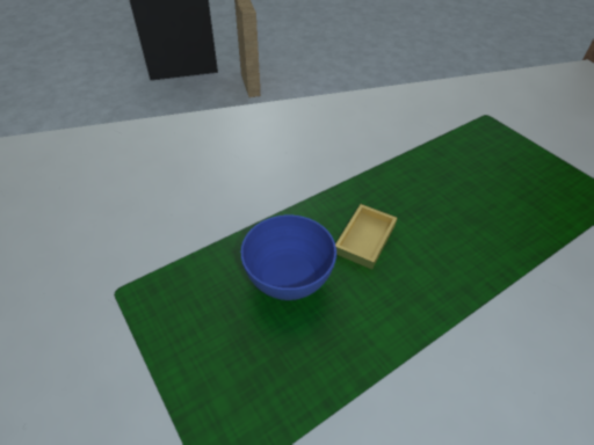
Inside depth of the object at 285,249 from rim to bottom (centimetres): 4.5 centimetres
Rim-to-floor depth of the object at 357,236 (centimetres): 1.0 centimetres
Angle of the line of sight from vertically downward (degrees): 42 deg
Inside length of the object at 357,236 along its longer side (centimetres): 7.0 centimetres
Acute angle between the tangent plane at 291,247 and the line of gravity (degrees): 34 deg
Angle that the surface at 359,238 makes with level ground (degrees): 0 deg
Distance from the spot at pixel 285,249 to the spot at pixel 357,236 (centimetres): 9.0 centimetres
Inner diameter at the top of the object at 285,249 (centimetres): 9.5 centimetres
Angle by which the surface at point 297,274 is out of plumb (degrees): 90 deg
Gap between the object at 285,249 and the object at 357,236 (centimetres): 2.3 centimetres
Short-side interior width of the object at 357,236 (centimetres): 4.1 centimetres
